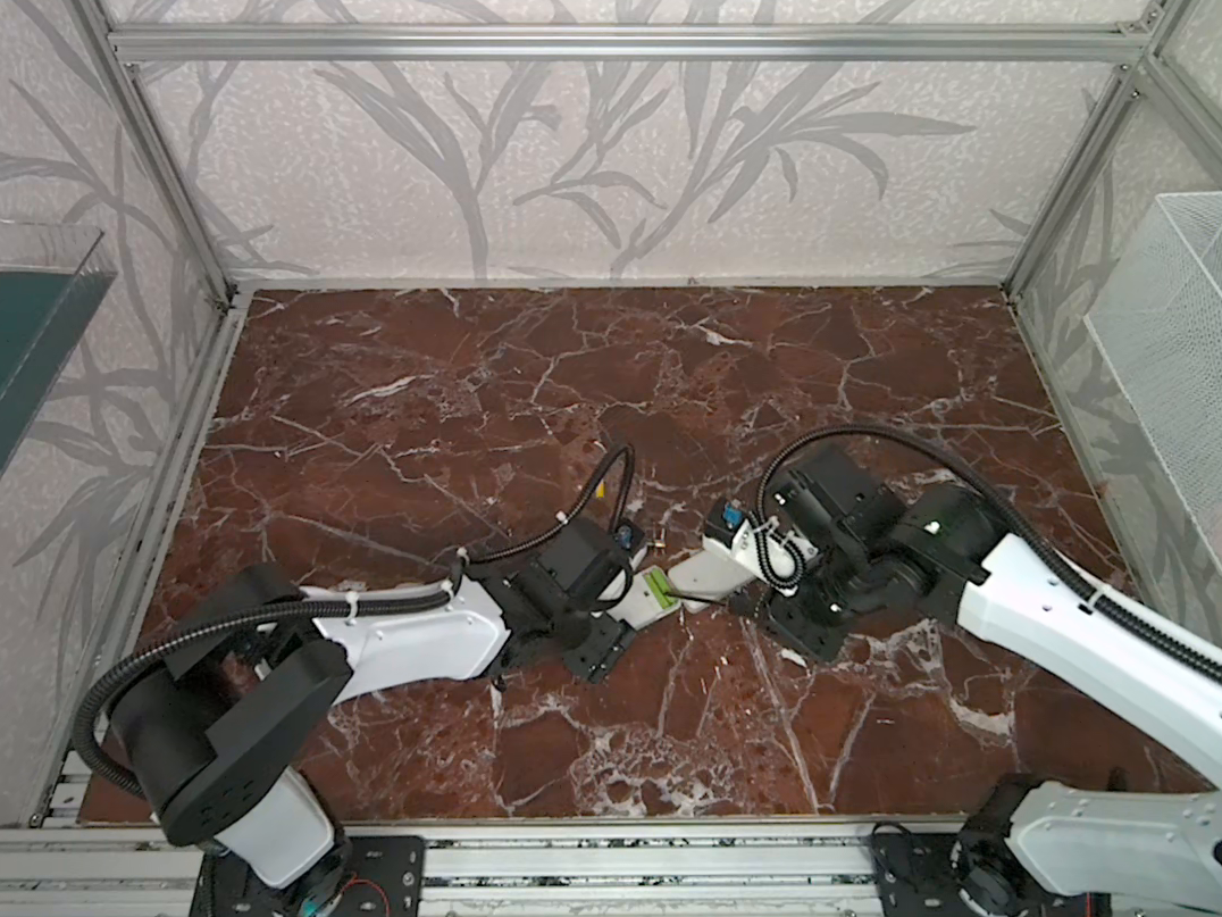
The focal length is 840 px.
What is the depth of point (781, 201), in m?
1.194
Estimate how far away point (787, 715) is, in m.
0.857
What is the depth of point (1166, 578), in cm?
98.6
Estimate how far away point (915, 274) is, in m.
1.298
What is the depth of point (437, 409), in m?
1.108
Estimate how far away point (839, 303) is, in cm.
123.8
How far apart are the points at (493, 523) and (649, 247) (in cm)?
48.8
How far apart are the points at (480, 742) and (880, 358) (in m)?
0.725
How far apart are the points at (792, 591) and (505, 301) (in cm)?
67.3
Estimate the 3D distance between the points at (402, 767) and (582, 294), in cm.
67.7
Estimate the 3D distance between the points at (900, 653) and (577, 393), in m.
0.496
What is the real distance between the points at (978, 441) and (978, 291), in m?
0.293
